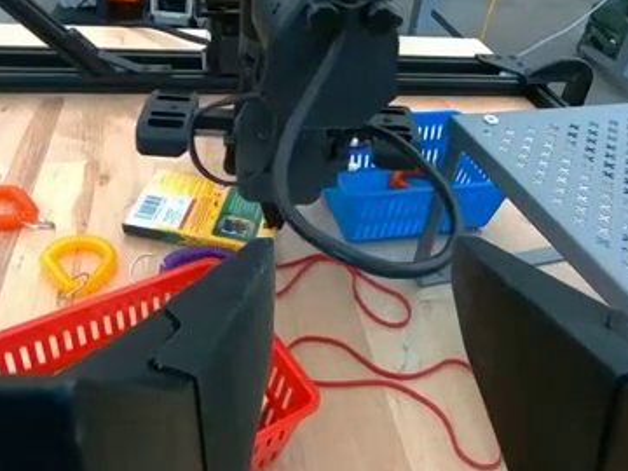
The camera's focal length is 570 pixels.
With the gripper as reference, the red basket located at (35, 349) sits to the left.
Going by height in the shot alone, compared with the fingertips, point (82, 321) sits lower.
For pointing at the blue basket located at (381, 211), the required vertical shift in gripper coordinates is down.
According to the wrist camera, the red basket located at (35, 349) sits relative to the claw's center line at 133 millimetres down.
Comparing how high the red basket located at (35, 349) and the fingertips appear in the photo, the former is lower.
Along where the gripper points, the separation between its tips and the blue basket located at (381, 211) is 286 millimetres.
